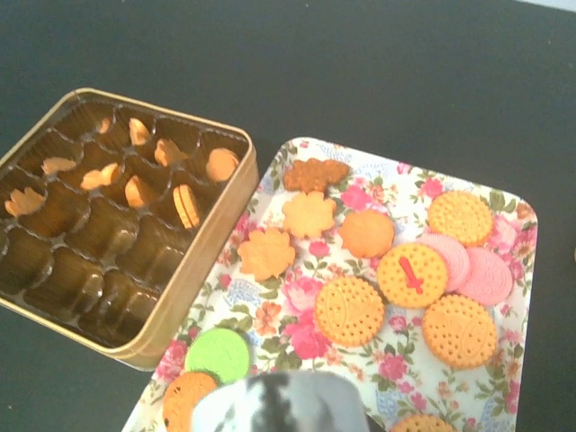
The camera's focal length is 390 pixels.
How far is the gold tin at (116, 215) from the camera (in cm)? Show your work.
True size ≈ 18.6 cm
Edges: (0, 159), (214, 262)
Apparent size = √((214 - 0)² + (262 - 159)²) = 237 px
Distance = focal length × true size / apparent size = 390 × 18.6 / 237 = 30.6 cm
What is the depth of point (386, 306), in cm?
27.4
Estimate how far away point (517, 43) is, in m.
0.424
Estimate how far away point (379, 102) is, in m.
0.386
